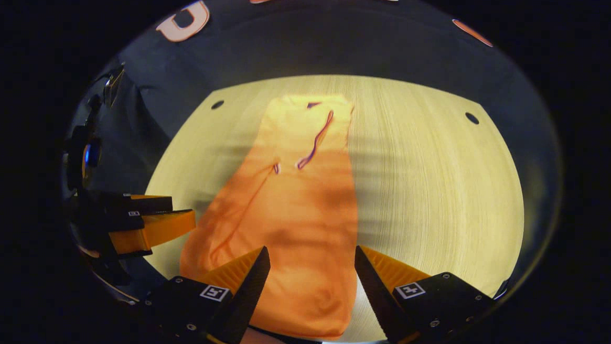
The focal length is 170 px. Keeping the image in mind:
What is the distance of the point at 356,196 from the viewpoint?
0.803 feet

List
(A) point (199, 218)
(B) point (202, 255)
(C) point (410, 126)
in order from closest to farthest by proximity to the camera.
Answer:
(B) point (202, 255), (A) point (199, 218), (C) point (410, 126)

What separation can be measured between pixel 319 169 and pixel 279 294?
23.5cm

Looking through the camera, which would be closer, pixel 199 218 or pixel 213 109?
pixel 199 218

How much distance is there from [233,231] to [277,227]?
7.7 centimetres

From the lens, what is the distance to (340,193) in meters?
0.251

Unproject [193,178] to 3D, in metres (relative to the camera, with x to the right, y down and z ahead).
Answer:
(-0.262, 0.013, 0.331)

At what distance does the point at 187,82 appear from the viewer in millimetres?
430

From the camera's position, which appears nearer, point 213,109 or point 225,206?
point 225,206

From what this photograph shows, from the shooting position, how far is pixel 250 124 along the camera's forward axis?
38.0 cm

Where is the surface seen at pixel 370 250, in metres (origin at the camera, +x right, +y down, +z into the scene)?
(0.057, 0.077, 0.124)

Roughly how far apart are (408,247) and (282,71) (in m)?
0.631

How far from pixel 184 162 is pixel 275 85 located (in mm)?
388

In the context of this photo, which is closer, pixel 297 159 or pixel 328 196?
pixel 328 196

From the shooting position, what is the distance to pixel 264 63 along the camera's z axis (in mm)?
441

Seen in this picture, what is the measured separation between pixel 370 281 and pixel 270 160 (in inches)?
10.52

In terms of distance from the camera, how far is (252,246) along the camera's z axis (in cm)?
22.3

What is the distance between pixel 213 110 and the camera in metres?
0.483

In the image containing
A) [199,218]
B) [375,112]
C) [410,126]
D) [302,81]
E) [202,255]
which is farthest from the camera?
[302,81]

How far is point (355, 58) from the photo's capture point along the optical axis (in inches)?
14.77

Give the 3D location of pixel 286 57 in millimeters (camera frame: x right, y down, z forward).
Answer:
(-60, -410, 414)

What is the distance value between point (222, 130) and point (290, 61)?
32.8cm

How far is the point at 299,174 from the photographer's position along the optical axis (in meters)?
0.278
